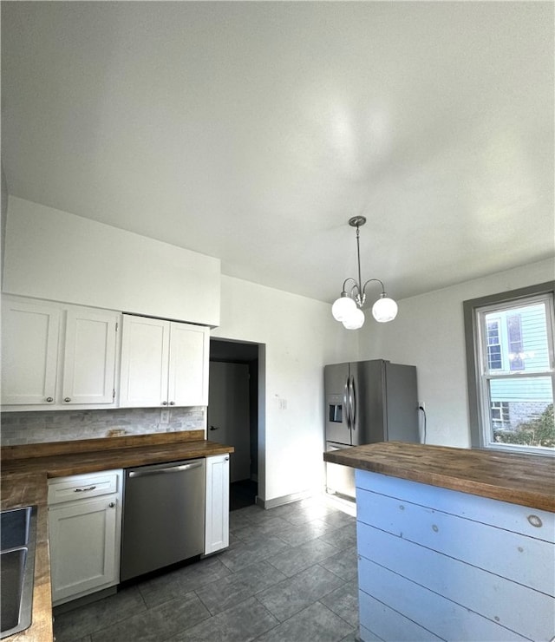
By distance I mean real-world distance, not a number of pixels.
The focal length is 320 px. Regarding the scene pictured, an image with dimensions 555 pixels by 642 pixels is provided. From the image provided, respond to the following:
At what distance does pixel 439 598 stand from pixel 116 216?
9.85 feet

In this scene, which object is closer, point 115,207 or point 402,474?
point 402,474

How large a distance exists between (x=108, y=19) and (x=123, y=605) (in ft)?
10.1

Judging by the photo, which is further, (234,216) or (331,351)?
(331,351)

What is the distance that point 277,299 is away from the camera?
167 inches

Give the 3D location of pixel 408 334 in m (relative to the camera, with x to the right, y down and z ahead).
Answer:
(1.79, 0.18, 4.44)

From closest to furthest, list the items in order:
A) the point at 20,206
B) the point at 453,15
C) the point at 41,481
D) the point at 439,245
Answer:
the point at 453,15, the point at 41,481, the point at 20,206, the point at 439,245

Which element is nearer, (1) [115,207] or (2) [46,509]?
(2) [46,509]

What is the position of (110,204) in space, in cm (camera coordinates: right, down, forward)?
(-120, -84, 232)

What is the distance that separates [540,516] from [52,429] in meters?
2.94

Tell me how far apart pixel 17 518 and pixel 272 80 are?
2.14 m

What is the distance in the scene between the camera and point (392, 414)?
3725 millimetres

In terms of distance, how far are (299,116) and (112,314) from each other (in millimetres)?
1985

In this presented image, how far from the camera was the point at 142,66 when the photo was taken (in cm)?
133

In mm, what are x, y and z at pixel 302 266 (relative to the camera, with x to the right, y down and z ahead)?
(264, -579, 3463)

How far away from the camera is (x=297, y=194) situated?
2.19 meters

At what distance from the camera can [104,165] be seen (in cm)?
191

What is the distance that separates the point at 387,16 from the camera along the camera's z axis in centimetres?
114

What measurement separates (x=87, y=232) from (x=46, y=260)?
0.36 m

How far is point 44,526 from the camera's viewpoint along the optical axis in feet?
4.16

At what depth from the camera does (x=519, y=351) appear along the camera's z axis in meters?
3.42

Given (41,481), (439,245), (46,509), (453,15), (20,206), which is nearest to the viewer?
(453,15)

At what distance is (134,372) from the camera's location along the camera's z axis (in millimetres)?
2639
